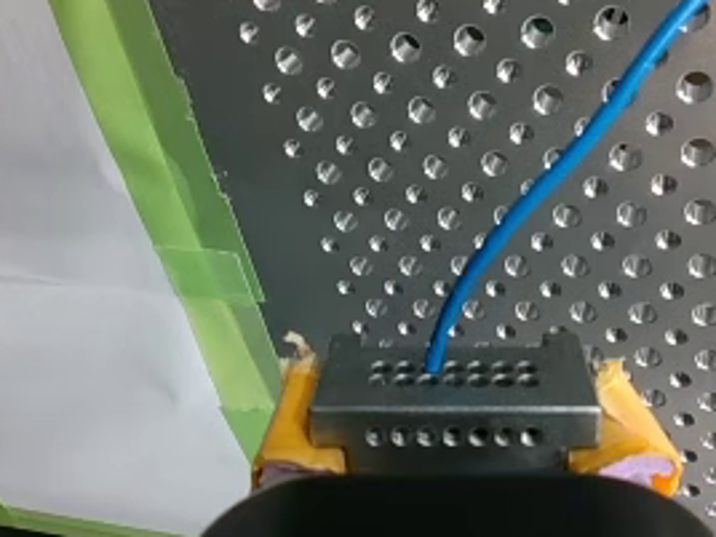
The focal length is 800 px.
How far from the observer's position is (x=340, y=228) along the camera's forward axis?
29.3 centimetres

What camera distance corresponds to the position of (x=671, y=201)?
0.235 meters

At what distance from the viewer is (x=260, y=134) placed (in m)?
0.281

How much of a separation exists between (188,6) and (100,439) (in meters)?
0.286

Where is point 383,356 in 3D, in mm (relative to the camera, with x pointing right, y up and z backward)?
(4, -14, -127)

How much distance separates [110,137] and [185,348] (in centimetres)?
10.8

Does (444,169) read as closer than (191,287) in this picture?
Yes

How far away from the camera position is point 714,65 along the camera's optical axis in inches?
8.11

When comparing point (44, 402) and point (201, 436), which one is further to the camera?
point (44, 402)

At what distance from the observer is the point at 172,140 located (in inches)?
11.71

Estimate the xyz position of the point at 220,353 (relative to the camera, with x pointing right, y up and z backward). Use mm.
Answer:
(-61, -38, -367)

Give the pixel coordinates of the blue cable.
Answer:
[565, 161]

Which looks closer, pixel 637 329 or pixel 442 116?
pixel 442 116

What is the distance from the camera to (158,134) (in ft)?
0.980

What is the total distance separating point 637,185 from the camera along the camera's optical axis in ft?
0.775

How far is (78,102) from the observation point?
30.8 cm

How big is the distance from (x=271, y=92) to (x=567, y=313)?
126mm

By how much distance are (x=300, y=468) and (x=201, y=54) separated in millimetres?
187
